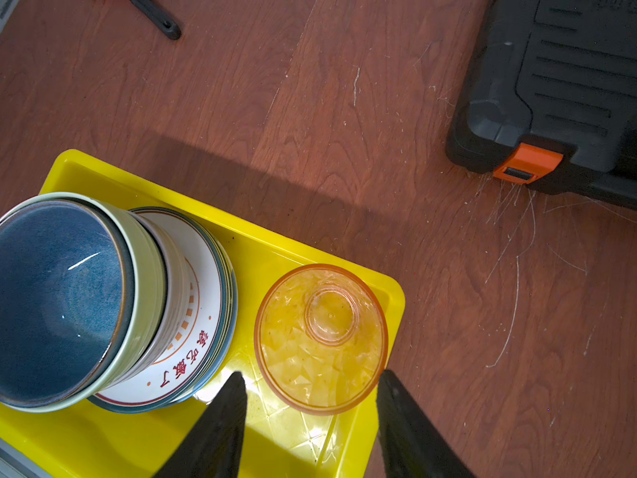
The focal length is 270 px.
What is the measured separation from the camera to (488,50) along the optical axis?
0.264 meters

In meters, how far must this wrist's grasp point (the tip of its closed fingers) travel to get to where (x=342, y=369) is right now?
0.075

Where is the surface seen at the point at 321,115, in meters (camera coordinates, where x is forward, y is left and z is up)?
(0.350, -0.002, 0.152)

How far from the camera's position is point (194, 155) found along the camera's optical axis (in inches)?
14.21

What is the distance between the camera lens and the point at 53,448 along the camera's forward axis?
225 millimetres

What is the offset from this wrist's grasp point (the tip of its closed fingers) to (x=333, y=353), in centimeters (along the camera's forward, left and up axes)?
(7.0, -1.3, -1.7)

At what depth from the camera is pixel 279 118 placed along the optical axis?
14.02 inches

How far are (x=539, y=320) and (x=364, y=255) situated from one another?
190 mm

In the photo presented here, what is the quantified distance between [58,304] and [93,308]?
3.2cm

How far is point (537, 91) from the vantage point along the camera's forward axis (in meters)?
0.245

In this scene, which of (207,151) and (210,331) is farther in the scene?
(207,151)

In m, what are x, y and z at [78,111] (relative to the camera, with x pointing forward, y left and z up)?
(0.394, 0.368, 0.183)

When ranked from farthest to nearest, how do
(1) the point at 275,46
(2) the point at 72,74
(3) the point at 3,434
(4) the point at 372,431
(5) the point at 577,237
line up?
(2) the point at 72,74
(1) the point at 275,46
(5) the point at 577,237
(3) the point at 3,434
(4) the point at 372,431

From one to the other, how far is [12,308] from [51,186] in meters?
0.114

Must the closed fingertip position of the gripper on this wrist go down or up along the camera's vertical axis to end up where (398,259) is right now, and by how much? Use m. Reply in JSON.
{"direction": "up", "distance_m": 0.027}

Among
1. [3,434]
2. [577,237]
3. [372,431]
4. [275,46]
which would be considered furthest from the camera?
[275,46]

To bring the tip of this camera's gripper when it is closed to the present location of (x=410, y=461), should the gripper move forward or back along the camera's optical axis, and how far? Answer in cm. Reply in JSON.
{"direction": "back", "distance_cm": 2.7}

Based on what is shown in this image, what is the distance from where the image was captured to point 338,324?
167 mm

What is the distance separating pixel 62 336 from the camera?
0.239 meters

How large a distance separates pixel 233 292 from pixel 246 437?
0.148 metres

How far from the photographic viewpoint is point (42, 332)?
0.760ft

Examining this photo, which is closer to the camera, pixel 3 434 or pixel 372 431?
pixel 372 431

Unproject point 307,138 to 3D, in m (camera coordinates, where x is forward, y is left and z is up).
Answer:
(0.348, 0.016, 0.124)

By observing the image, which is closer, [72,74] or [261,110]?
[261,110]

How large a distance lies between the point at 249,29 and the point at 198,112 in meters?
0.139

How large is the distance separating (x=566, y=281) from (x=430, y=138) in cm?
20.5

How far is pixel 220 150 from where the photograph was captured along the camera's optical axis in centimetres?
35.8
